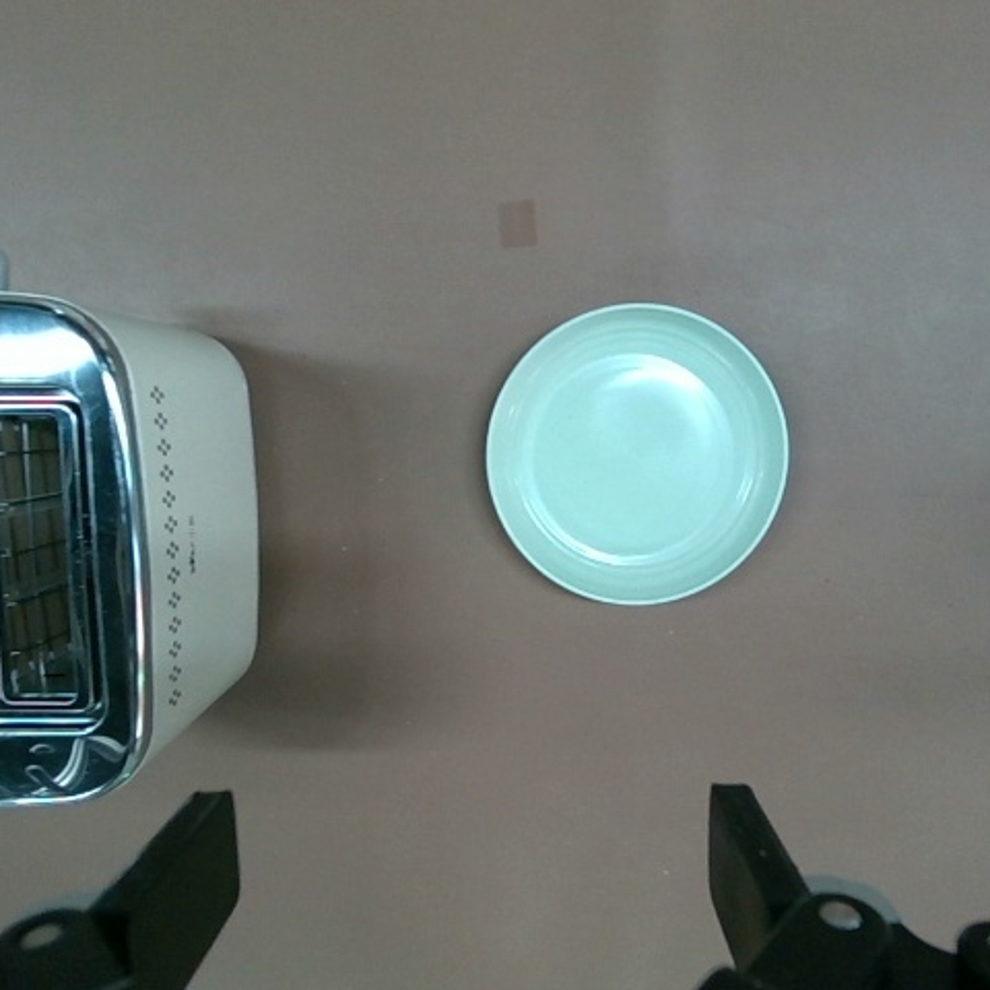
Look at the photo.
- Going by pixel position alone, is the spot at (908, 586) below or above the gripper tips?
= Above
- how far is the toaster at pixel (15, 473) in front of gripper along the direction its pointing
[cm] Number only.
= 23.1
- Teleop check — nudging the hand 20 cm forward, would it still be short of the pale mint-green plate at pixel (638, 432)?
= Yes
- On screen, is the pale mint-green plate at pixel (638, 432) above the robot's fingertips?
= Yes
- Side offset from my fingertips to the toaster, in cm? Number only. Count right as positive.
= -24.2
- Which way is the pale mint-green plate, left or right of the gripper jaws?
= right
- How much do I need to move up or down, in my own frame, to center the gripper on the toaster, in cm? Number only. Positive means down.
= -5.7
